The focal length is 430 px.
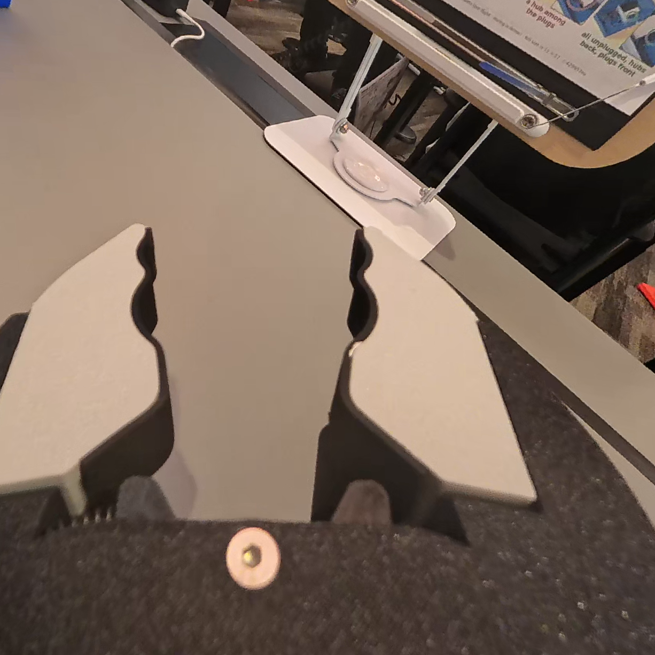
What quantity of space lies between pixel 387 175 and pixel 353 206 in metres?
0.104

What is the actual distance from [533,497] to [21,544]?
68mm

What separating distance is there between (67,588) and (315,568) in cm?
2.7

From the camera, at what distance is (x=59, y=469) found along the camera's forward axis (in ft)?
0.195

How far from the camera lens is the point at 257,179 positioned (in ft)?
1.313

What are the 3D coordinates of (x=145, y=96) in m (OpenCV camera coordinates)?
(-0.187, -0.237, 0.384)

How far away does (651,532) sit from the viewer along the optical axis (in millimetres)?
69

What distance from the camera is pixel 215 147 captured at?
0.394 meters

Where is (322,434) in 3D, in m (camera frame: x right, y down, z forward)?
(-0.007, 0.062, 0.280)

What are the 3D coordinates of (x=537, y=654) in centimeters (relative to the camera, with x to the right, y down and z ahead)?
(2.0, 3.1, 5.2)

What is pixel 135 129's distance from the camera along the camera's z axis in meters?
0.348

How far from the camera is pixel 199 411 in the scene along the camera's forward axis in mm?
245

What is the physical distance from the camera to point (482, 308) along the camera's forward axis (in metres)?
0.464

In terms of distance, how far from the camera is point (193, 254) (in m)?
0.305

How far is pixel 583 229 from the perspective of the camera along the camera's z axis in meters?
1.097
